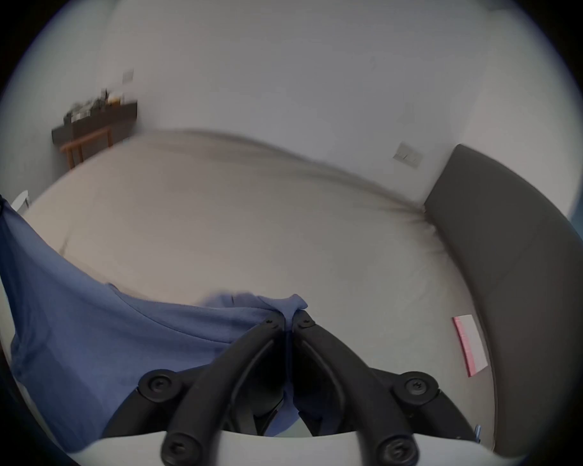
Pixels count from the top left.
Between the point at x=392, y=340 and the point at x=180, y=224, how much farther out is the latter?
About 9.6 cm

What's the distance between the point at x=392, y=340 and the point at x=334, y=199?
About 53.9 cm

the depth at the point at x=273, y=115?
About 89.1 cm

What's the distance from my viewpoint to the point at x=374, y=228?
About 62.6 cm

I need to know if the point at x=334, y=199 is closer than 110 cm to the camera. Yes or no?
Yes

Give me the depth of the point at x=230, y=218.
About 47.3 cm

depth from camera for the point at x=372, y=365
About 26.7 cm

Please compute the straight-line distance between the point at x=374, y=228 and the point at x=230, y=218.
About 49.8 cm

